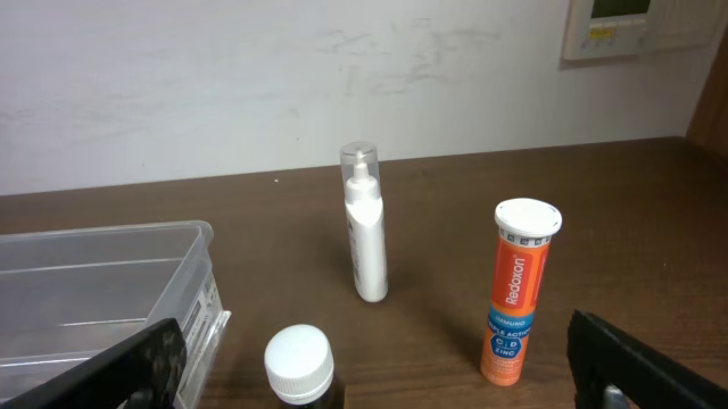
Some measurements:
From the fingertips, how far forward (along the gripper axis) is the container at (527, 217)? -> Estimated 4.4 inches.
In this image, is the bottle at (307, 387) less than 1.7 inches from the tips of the fingers? -> no
Is the container at (527, 217) right of the gripper or left of it? -> Right for the container at (527, 217).
